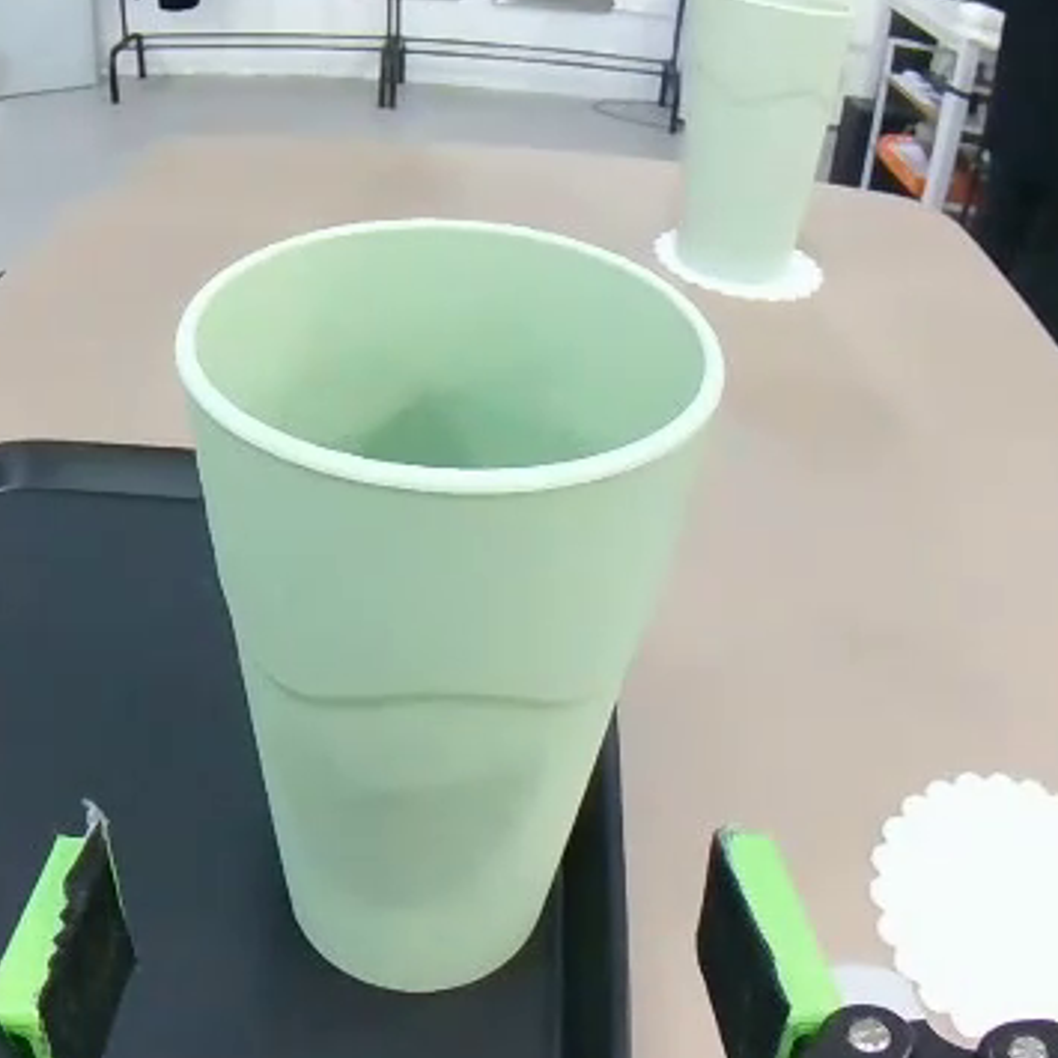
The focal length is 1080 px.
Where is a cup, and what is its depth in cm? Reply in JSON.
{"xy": [451, 621], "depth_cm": 15.1}
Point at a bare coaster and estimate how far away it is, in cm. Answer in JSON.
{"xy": [1014, 904], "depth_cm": 26.1}
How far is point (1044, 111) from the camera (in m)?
1.567
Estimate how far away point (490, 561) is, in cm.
14.3
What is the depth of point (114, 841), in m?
0.272
